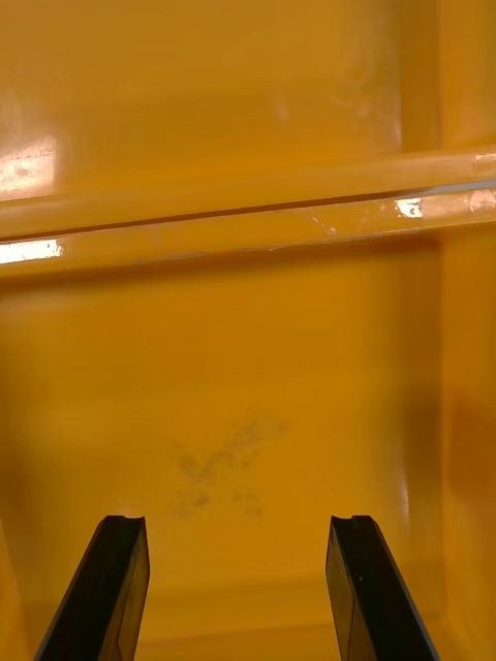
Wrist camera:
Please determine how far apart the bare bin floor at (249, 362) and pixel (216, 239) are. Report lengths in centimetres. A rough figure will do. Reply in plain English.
A string stretched from the bare bin floor at (249, 362) to pixel (216, 239) would measure 10 centimetres.
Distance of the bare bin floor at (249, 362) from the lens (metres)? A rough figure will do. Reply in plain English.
The depth of the bare bin floor at (249, 362) is 0.25 metres.
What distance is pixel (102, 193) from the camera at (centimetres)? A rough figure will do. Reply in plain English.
Seen from the camera, pixel (102, 193) lies at a depth of 18 centimetres.
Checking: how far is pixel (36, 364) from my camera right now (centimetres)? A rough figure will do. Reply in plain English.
Relative to the camera, pixel (36, 364) sits at a depth of 25 centimetres.
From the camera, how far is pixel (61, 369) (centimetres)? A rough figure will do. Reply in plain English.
Pixel (61, 369) has a depth from the camera of 25 centimetres.
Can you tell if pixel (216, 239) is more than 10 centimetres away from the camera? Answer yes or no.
Yes
